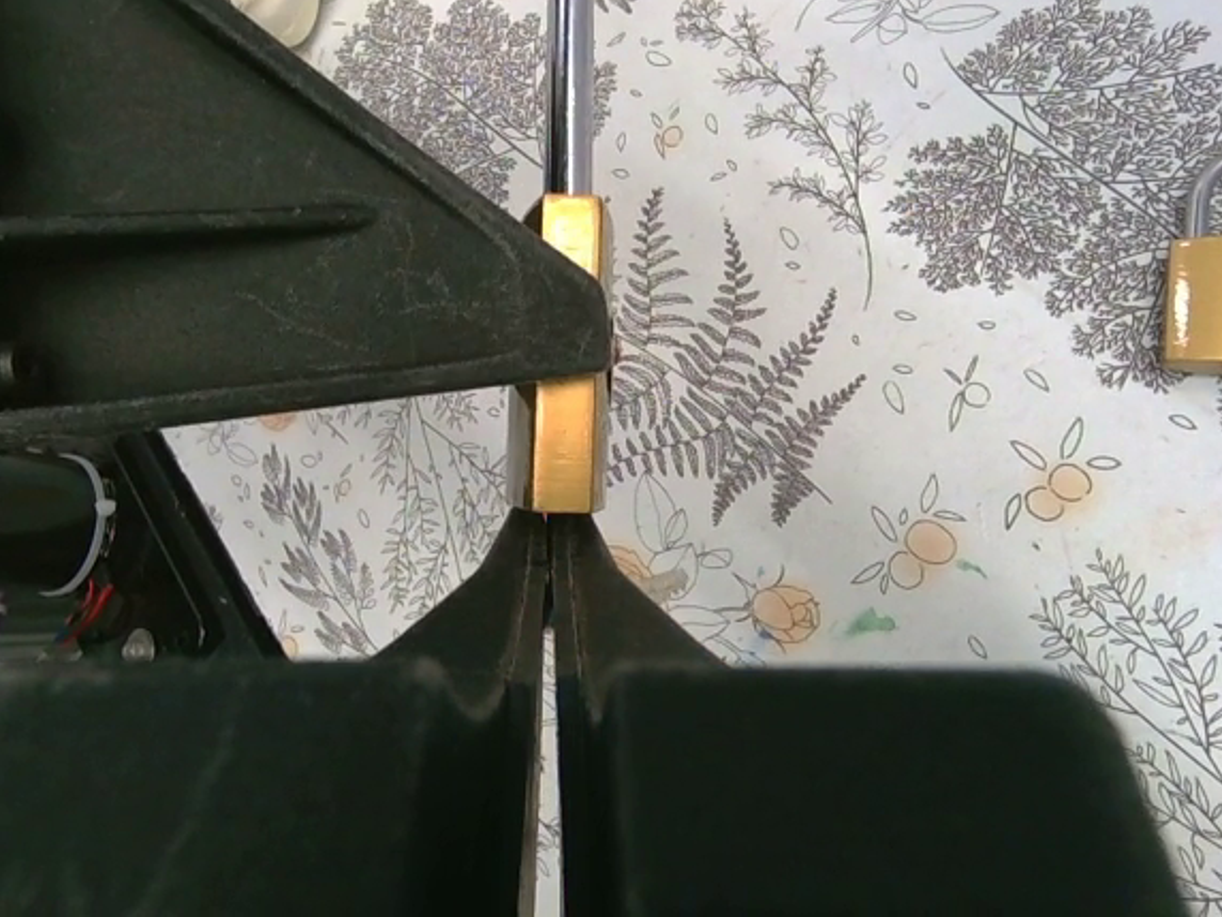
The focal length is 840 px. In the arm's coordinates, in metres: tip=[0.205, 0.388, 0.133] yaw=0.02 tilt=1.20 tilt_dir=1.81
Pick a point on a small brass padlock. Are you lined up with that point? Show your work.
Small brass padlock: at (1203, 323)
Where the gripper would land, going straight down: (749, 570)
Offset right in the picture ≈ 0.115 m
Offset up in the picture ≈ 0.051 m
Picture right, in the arm's axes = (cos(yaw), sin(yaw)) = (cos(0.02), sin(0.02)) = (1.000, 0.020)
Picture up, in the arm's axes = (-sin(yaw), cos(yaw)) = (-0.020, 1.000)
Move = offset right · picture right + offset up · picture up = 0.115 · (1.000, 0.020) + 0.051 · (-0.020, 1.000) = (0.114, 0.053) m
New position = tip + move = (0.205, 0.388) + (0.114, 0.053) = (0.319, 0.441) m
Length of the move = √(0.114² + 0.053²) = 0.126 m
Lined up (within 0.02 m)? 0.126 ≥ 0.02, so no
